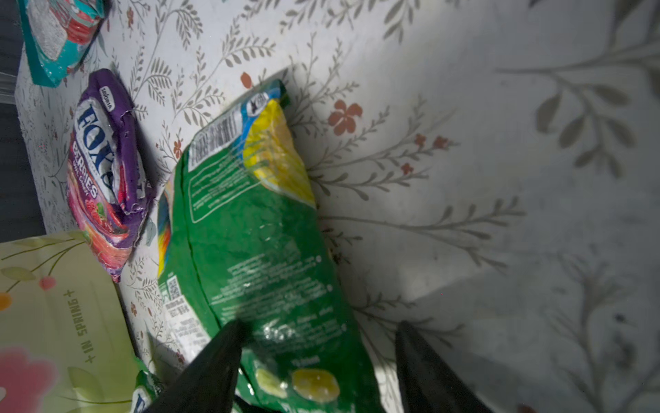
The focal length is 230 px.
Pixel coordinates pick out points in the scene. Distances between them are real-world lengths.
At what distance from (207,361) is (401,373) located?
2.85 inches

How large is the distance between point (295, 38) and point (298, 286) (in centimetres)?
10.1

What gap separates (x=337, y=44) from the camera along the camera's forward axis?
0.314ft

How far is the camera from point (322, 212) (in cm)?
11.0

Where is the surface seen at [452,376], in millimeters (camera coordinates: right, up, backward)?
(39, -47, -66)

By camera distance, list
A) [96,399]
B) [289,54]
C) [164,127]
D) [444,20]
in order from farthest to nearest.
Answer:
[96,399] → [164,127] → [289,54] → [444,20]

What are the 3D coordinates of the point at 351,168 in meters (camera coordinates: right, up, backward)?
(0.015, 0.013, -0.099)

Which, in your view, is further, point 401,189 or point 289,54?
point 289,54

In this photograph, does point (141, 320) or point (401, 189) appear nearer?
point (401, 189)

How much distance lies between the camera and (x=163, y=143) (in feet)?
0.606

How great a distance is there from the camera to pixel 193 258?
9.8 centimetres

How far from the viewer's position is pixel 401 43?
83 millimetres

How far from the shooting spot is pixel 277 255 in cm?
8.2

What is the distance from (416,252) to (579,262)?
43 millimetres

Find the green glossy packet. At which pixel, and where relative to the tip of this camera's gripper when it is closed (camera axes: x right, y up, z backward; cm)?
(257, 232), offset (-2.1, 4.0, 1.0)

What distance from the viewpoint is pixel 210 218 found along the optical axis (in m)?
0.094

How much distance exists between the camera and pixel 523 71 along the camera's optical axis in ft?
0.217

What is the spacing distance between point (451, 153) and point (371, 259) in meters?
0.050
